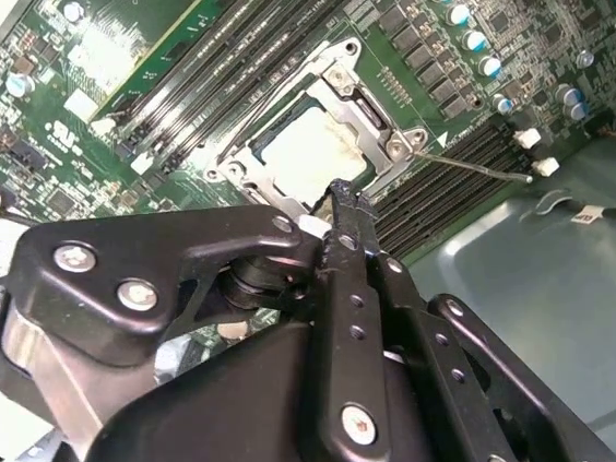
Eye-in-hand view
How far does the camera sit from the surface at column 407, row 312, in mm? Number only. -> 99
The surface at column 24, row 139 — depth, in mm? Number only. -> 220
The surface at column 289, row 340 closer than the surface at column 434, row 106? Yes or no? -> Yes.
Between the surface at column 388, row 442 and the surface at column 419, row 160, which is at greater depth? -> surface at column 419, row 160
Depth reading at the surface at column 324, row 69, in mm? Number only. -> 204
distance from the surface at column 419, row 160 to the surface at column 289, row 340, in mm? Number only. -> 170
